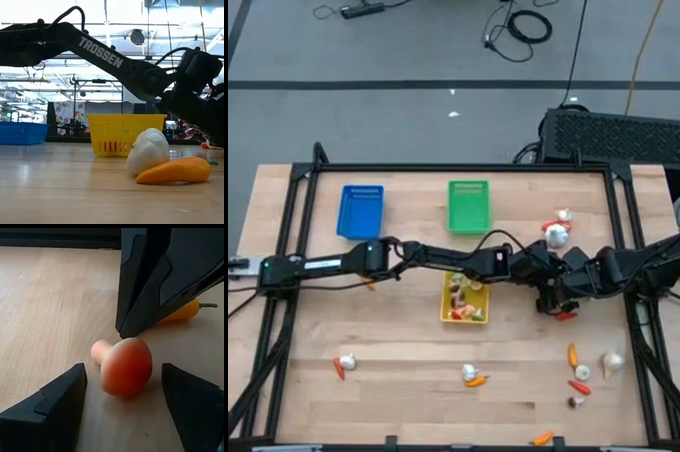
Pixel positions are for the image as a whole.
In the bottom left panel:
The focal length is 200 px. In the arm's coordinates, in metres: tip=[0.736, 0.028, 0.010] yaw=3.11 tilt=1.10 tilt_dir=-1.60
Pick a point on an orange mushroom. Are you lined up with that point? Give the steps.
Orange mushroom: at (124, 366)
Spot straight below the gripper: (124, 377)
Offset right in the picture: about -0.002 m
Offset up in the picture: about -0.010 m, ignoring height (the point only appears above the landing spot because of the viewpoint)
Picture right, in the arm's axes = (cos(yaw), sin(yaw)) = (cos(3.11), sin(3.11)) = (-1.000, 0.032)
Picture up, in the arm's axes = (-sin(yaw), cos(yaw)) = (-0.032, -1.000)
Move = offset right * picture right + offset up * picture up = -0.002 * (-1.000, 0.032) + (-0.010) * (-0.032, -1.000) = (0.002, 0.010) m
Target = tip + move = (0.736, 0.028) + (0.002, 0.010) = (0.738, 0.038) m
Distance to move = sqrt(0.002^2 + 0.010^2) = 0.010 m
Lined up (within 0.02 m)? 0.010 < 0.02, so yes
